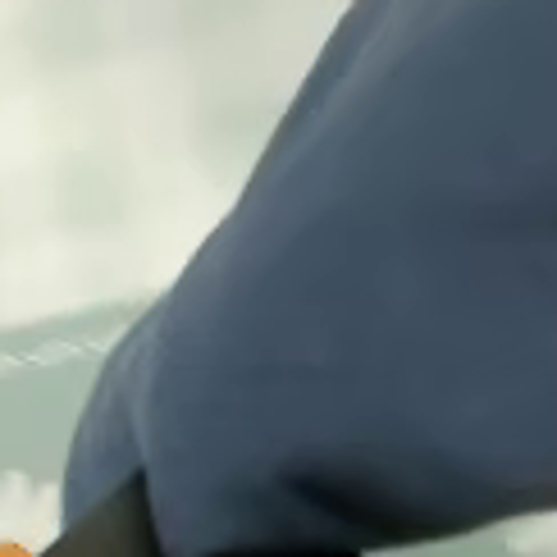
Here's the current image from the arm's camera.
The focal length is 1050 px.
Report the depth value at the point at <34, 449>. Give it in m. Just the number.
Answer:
0.548
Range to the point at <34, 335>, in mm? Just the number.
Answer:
539
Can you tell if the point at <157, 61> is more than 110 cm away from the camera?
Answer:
no
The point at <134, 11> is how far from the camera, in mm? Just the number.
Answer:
499
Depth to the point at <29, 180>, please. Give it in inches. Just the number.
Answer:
20.8
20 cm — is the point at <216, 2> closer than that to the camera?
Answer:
no
